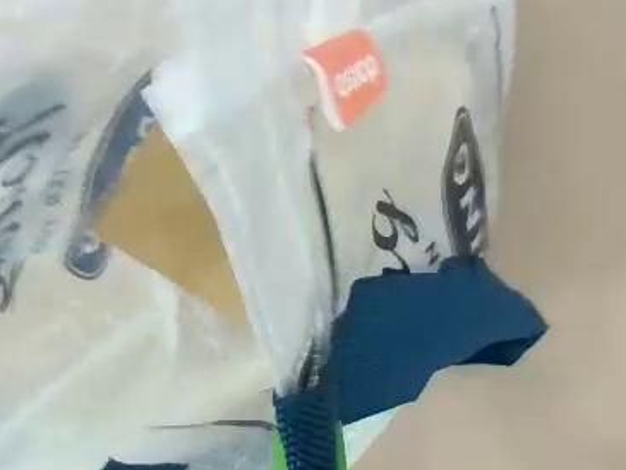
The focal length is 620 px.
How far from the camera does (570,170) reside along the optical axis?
13.21 inches

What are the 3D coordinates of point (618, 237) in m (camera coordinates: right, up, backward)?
(0.182, 0.003, -0.342)

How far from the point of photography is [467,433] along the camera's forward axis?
431mm

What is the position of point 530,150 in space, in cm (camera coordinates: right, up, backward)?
(12.4, 5.0, -33.8)

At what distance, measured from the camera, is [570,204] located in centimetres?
34.4

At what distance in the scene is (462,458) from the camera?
1.453 ft

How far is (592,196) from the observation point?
337mm

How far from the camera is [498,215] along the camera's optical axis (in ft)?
1.178

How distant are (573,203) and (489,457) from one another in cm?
20.7

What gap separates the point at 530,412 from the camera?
1.339ft

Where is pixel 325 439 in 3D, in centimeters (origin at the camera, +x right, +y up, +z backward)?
(0.3, -3.8, -11.3)

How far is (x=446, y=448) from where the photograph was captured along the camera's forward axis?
1.452 ft

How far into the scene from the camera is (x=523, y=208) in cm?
35.3
